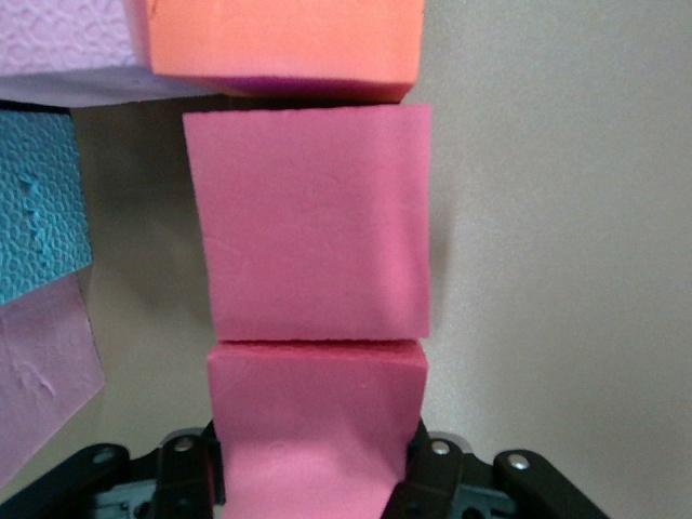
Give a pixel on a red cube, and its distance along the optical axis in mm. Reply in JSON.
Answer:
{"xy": [315, 433], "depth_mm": 117}

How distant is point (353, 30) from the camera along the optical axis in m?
0.091

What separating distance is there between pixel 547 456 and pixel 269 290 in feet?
0.518

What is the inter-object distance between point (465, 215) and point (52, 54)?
132 millimetres

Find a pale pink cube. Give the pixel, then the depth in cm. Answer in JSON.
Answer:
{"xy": [43, 380], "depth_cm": 15.8}

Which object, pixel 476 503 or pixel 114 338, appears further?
pixel 114 338

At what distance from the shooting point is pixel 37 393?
156mm

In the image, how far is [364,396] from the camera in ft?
0.374

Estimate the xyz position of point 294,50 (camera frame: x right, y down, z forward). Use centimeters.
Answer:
(-1.2, -4.7, 9.2)

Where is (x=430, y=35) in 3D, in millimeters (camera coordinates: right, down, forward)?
(28, -78, 142)

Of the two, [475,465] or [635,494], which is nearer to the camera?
[475,465]

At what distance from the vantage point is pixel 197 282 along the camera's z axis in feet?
0.566

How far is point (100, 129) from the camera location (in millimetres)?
157

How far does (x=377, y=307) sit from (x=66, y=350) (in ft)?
0.457

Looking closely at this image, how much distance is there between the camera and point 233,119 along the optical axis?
96 millimetres

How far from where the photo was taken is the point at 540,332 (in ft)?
0.560

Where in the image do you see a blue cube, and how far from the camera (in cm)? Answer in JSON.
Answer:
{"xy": [39, 205], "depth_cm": 14.4}

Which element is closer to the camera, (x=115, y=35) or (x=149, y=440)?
(x=115, y=35)

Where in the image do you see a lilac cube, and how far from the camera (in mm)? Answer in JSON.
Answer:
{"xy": [65, 39], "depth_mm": 92}

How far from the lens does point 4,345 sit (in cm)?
14.3

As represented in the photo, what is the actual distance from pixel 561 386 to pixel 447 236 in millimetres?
84
